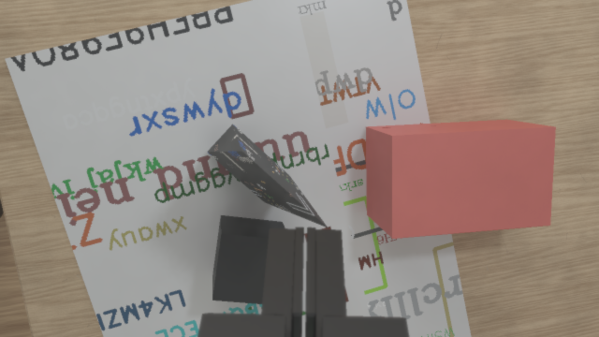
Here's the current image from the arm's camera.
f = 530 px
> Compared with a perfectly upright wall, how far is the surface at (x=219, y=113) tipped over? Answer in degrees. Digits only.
90
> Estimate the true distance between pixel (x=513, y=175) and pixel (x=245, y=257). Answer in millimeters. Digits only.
192
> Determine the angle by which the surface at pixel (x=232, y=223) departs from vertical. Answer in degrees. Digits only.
0
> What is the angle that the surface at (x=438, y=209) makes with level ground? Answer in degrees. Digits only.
0
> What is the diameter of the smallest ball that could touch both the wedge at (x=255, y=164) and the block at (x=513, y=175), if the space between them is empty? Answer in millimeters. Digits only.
60
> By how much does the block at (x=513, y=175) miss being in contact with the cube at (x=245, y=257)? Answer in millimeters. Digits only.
67
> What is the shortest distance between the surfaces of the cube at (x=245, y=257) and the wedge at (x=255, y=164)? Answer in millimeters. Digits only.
14
